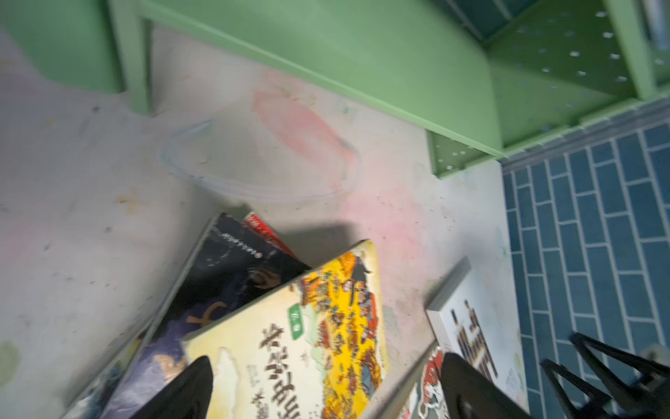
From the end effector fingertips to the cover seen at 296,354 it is 0.139 metres.
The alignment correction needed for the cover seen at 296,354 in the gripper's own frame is 0.028 metres to the left and 0.110 metres down.
